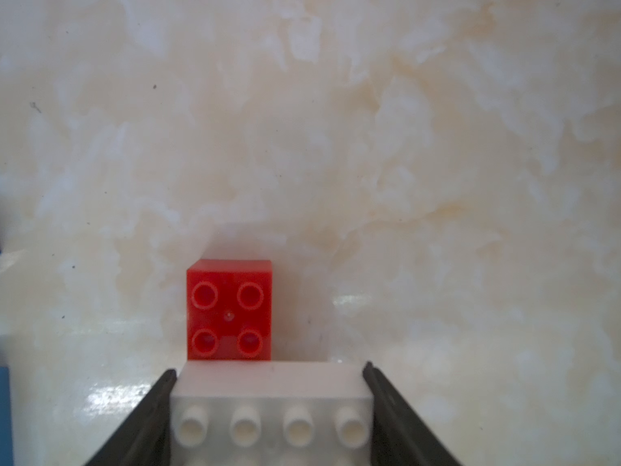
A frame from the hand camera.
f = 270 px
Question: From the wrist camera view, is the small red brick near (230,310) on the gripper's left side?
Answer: yes

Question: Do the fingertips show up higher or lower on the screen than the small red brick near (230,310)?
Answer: The fingertips are lower in the photo.

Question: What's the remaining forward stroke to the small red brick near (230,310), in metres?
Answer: Estimated 0.010 m.

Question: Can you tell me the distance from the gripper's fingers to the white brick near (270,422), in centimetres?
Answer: It measures 2.2 cm.

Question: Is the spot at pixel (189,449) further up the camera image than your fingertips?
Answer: No.

